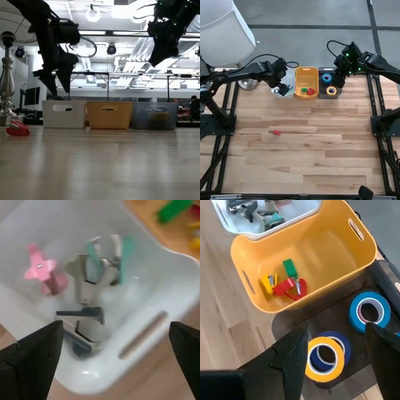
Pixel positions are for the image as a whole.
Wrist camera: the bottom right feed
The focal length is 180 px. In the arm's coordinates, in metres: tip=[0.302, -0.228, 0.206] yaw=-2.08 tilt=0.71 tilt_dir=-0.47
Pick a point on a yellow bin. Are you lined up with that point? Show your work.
Yellow bin: at (324, 247)
Where the gripper would land, going straight down: (332, 349)
Error right in the picture ≈ -0.012 m
Error up in the picture ≈ 0.197 m
Picture right, in the arm's axes = (cos(yaw), sin(yaw)) = (cos(-2.08), sin(-2.08)) = (-0.487, -0.873)
Picture up, in the arm's axes = (-sin(yaw), cos(yaw)) = (0.873, -0.487)
Move = error right * picture right + error up * picture up = -0.012 * (-0.487, -0.873) + 0.197 * (0.873, -0.487) = (0.178, -0.085) m
New position = tip + move = (0.302, -0.228) + (0.178, -0.085) = (0.480, -0.313) m
Length of the move = sqrt(0.178^2 + (-0.085)^2) = 0.197 m
Lined up (within 0.02 m)? 0.197 >= 0.02, so no
